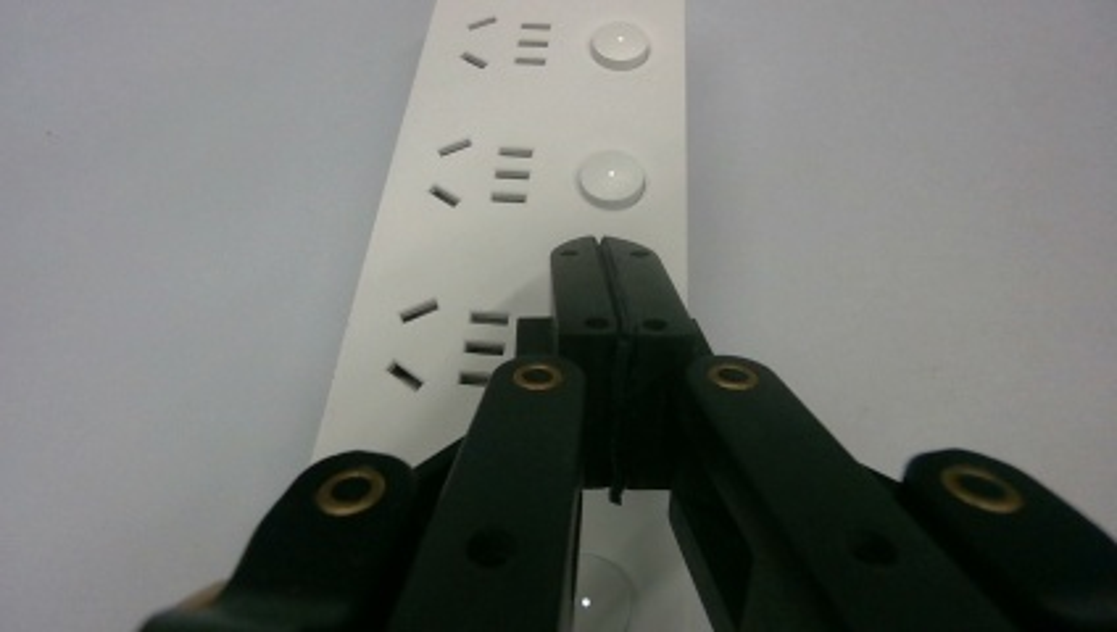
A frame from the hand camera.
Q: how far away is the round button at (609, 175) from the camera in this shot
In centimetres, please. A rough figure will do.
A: 13 cm from the camera.
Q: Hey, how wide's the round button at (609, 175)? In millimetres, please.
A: Just about 14 mm.
